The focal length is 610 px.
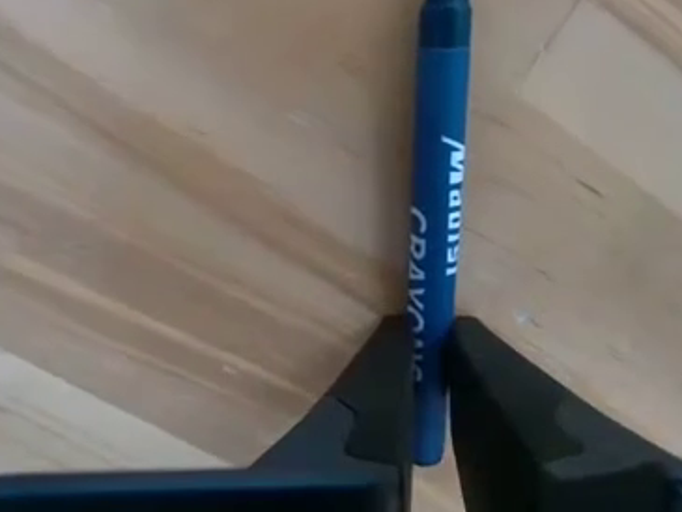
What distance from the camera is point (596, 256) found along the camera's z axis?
9.9 centimetres

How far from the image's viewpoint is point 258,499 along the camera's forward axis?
1.39 inches

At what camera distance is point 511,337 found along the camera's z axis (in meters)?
0.105

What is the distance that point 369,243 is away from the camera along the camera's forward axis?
99 mm

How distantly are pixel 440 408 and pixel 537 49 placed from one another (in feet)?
0.195

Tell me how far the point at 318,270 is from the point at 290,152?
0.020 metres

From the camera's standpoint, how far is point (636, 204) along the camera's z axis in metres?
0.095

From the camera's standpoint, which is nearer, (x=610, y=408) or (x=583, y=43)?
(x=583, y=43)

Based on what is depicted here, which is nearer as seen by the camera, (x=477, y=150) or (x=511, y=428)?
(x=511, y=428)

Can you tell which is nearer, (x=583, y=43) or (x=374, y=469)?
(x=374, y=469)

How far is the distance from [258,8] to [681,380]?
9.7 centimetres

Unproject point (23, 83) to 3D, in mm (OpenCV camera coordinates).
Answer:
(-46, -25, 90)

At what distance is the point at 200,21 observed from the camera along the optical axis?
86 mm

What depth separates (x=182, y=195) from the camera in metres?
0.096

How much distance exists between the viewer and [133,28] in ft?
0.284

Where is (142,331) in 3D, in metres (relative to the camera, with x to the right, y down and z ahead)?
(-0.034, 0.013, 0.106)

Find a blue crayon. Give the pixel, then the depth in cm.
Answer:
[441,146], 8.5 cm

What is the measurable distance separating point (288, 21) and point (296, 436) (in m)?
0.056
